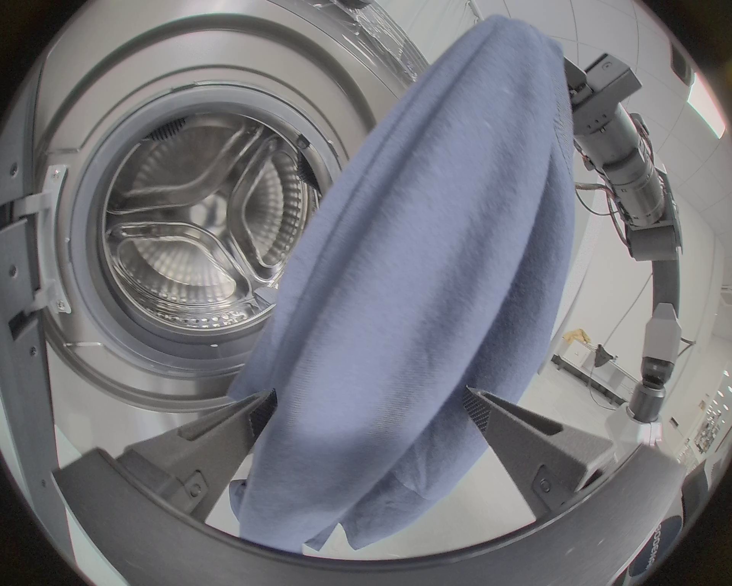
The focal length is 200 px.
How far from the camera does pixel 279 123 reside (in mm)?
151

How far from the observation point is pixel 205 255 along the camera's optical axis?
382mm

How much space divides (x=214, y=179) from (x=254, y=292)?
0.299m

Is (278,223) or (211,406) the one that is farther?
(278,223)

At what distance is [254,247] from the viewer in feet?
1.563

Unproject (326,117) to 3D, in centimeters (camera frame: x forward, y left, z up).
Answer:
(17.4, 4.3, 19.4)

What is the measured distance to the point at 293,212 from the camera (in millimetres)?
518

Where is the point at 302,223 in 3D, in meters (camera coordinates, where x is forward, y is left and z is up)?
(0.515, 0.172, 0.188)

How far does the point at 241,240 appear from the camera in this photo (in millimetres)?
437

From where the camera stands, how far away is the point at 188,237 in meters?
0.336

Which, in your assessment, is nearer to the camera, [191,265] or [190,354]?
[190,354]

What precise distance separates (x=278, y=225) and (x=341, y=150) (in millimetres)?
368

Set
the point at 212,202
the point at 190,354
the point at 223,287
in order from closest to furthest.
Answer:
1. the point at 190,354
2. the point at 212,202
3. the point at 223,287

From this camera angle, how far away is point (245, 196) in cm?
39.4

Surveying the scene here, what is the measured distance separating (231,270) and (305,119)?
1.370 feet

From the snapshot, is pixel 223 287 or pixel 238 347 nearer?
pixel 238 347

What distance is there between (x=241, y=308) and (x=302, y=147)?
445mm

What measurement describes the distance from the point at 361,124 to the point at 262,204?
14.17 inches

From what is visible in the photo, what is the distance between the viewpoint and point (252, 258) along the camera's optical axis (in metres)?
0.483

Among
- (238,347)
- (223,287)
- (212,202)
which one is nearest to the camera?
(238,347)

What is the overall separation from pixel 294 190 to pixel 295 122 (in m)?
0.365

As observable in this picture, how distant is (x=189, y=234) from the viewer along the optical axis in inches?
13.22

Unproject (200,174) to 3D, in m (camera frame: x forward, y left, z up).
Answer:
(0.293, 0.336, 0.241)
